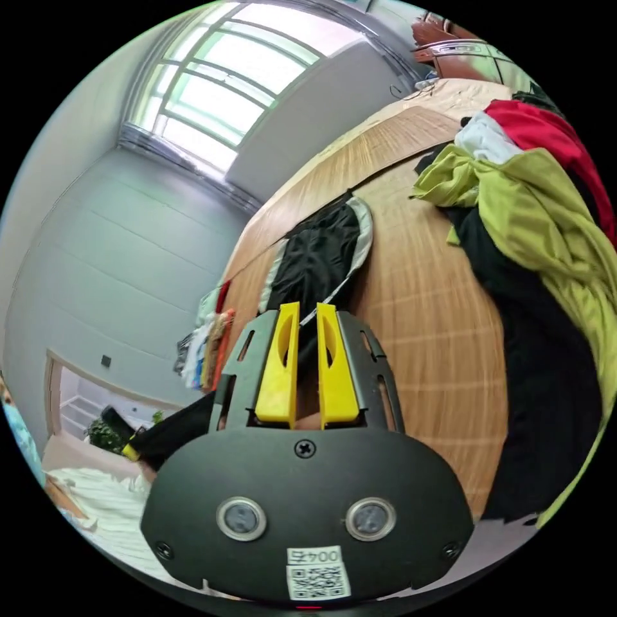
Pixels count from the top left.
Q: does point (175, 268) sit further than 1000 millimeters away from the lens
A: yes
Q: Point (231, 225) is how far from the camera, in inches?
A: 91.5 inches
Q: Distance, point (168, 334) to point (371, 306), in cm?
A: 214.0 centimeters
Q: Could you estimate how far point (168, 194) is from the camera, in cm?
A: 167.8 centimeters
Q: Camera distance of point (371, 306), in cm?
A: 32.6 centimeters
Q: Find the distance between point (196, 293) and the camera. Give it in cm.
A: 190.9 centimeters
